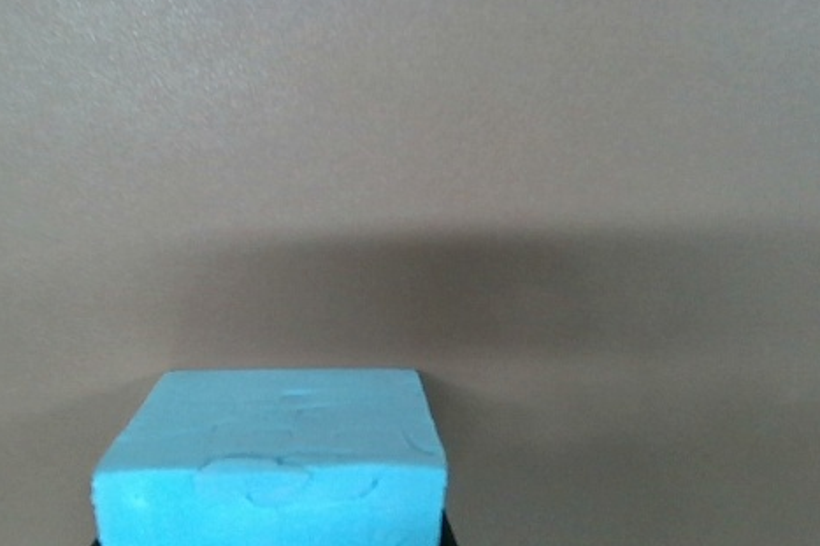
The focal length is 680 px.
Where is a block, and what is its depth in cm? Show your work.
Location: (269, 501)
Opposite edges: (97, 529), (439, 529)
Size in pixels = 439 - 97 = 342 px
Physical size ~ 5.9 cm
Distance from the camera = focal length * physical size / size in pixels = 680 * 5.9 / 342 = 11.7 cm
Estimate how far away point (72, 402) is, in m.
0.175
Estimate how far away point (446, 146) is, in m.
0.160
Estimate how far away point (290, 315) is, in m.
0.169
